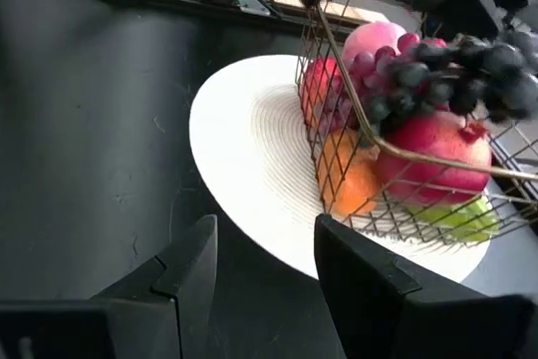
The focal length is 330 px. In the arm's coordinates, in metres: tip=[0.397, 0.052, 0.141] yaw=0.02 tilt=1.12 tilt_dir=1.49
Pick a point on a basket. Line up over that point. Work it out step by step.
Basket: pixel (439, 222)
Going straight down, the gripper lands at: (213, 350)
Offset right in the image: about 0.204 m
Offset up in the image: about 0.113 m
Image right, in the arm's axes = (cos(yaw), sin(yaw)) = (cos(0.02), sin(0.02)) = (1.000, 0.020)
Image up, in the arm's axes = (-sin(yaw), cos(yaw)) = (-0.020, 1.000)
Move = offset right * image right + offset up * image up = 0.204 * (1.000, 0.020) + 0.113 * (-0.020, 1.000) = (0.202, 0.117) m
Target = tip + move = (0.397, 0.052) + (0.202, 0.117) = (0.599, 0.169) m
Distance to move = sqrt(0.202^2 + 0.117^2) = 0.233 m
Lined up before the move (within 0.02 m)? 0.233 >= 0.02, so no
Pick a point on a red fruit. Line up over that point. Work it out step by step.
Red fruit: pixel (435, 135)
Going straight down, the gripper lands at: (213, 350)
Offset right in the image: about 0.138 m
Offset up in the image: about 0.119 m
Image right, in the arm's axes = (cos(yaw), sin(yaw)) = (cos(0.02), sin(0.02)) = (1.000, 0.020)
Image up, in the arm's axes = (-sin(yaw), cos(yaw)) = (-0.020, 1.000)
Move = offset right * image right + offset up * image up = 0.138 * (1.000, 0.020) + 0.119 * (-0.020, 1.000) = (0.136, 0.122) m
Target = tip + move = (0.397, 0.052) + (0.136, 0.122) = (0.533, 0.174) m
Distance to move = sqrt(0.136^2 + 0.122^2) = 0.183 m
Lined up before the move (within 0.02 m)? 0.183 >= 0.02, so no
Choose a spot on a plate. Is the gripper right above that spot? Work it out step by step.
Plate: pixel (247, 130)
Going straight down, the gripper lands at: (213, 350)
Offset right in the image: about 0.023 m
Offset up in the image: about 0.221 m
Image right, in the arm's axes = (cos(yaw), sin(yaw)) = (cos(0.02), sin(0.02)) = (1.000, 0.020)
Image up, in the arm's axes = (-sin(yaw), cos(yaw)) = (-0.020, 1.000)
Move = offset right * image right + offset up * image up = 0.023 * (1.000, 0.020) + 0.221 * (-0.020, 1.000) = (0.019, 0.221) m
Target = tip + move = (0.397, 0.052) + (0.019, 0.221) = (0.416, 0.273) m
Distance to move = sqrt(0.019^2 + 0.221^2) = 0.222 m
Lined up (within 0.02 m)? 0.222 >= 0.02, so no
